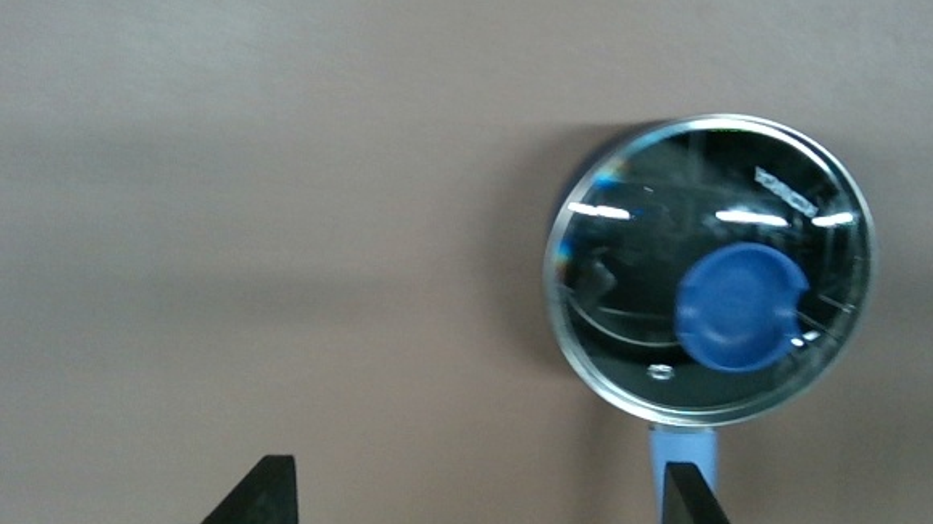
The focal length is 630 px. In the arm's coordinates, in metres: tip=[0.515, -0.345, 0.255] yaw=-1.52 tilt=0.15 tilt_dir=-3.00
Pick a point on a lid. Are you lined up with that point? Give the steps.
Lid: at (710, 262)
Spot straight below the gripper: (498, 266)
Offset right in the image ~ 0.098 m
Offset up in the image ~ 0.032 m
Image right, in the arm's axes = (cos(yaw), sin(yaw)) = (cos(-1.52), sin(-1.52)) = (0.051, -0.999)
Image up, in the arm's axes = (-sin(yaw), cos(yaw)) = (0.999, 0.051)
Move = offset right * image right + offset up * image up = 0.098 * (0.051, -0.999) + 0.032 * (0.999, 0.051) = (0.037, -0.096) m
Target = tip + move = (0.515, -0.345) + (0.037, -0.096) = (0.552, -0.441) m
Distance to move = sqrt(0.037**2 + (-0.096)**2) = 0.103 m
Lined up (within 0.02 m)? 0.103 >= 0.02, so no
